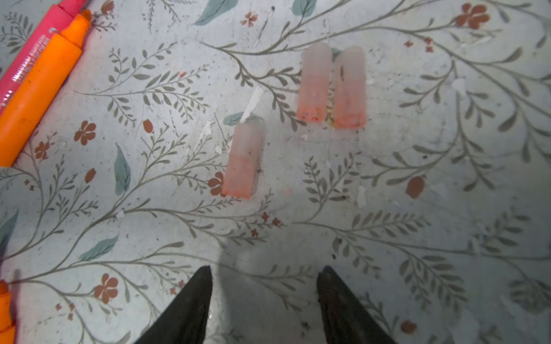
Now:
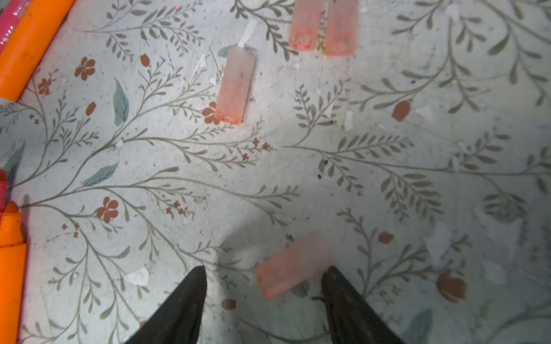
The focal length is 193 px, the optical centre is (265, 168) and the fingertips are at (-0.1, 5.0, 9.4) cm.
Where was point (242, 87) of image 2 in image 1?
[250, 163]
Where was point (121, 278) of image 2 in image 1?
out of view
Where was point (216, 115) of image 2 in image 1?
[224, 190]
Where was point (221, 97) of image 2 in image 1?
[229, 174]
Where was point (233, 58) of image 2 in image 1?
[240, 134]
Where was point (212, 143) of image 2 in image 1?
[219, 216]
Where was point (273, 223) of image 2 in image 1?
[286, 308]
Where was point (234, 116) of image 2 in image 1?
[242, 193]
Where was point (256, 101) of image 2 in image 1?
[264, 172]
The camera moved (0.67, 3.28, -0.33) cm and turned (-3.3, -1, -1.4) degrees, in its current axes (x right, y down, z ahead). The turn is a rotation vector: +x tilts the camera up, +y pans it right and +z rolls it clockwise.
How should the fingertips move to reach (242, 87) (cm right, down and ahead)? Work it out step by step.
Match in image 1: (250, 163)
Lens distortion: small
Corrected for the turn = (250, 163) rotated by (3.3, 1, 1.4) degrees = (254, 152)
Shift in y = 152 - 87 = 65 px
Pixels from centre = 152 - 168 = -16 px
Depth = (focal length * move down - pixels from centre * move ahead) / shift = (193 * 3.28 - (-16) * (-0.33)) / 65 = (633.04 - 5.28) / 65 = 627.76 / 65 = 9.7 cm
Right of the camera ~ -1.2 cm
Down from the camera ~ -3.8 cm
Offset = (right, down, depth) - fingertips = (-1.2, -3.8, 9.7) - (-0.1, 5.0, 9.4) = (-1.1, -8.8, 0.3) cm
Is that point where the fingertips would close? no
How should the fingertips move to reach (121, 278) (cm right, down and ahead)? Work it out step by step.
Match in image 1: out of view, so can't triangulate
Depth ~ 11.5 cm
Right of the camera ~ -8.6 cm
Down from the camera ~ 6.2 cm
Offset = (right, down, depth) - fingertips = (-8.6, 6.2, 11.5) - (-0.1, 5.0, 9.4) = (-8.5, 1.2, 2.1) cm
Is that point where the fingertips would close? no
